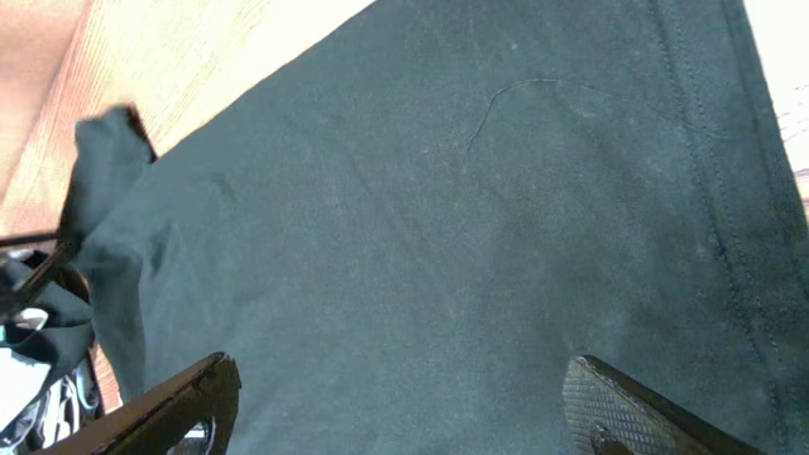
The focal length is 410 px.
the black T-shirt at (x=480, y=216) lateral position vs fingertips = Right 4 cm.
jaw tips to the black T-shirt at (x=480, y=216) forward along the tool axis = 11 cm.
